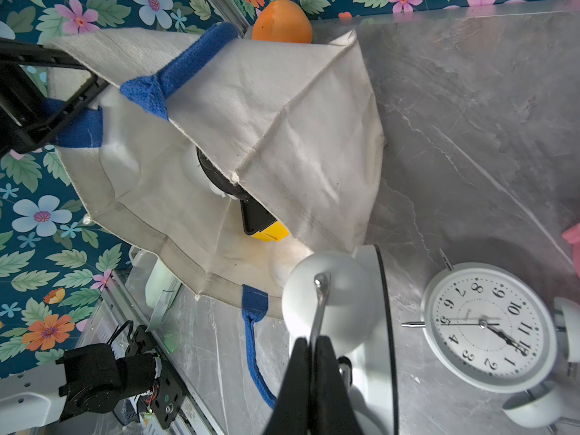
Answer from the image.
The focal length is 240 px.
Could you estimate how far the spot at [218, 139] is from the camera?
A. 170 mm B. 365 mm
A

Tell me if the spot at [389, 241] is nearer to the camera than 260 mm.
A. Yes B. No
B

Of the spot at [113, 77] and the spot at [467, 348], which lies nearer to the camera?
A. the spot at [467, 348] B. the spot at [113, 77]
B

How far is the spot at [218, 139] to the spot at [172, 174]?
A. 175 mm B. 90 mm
A

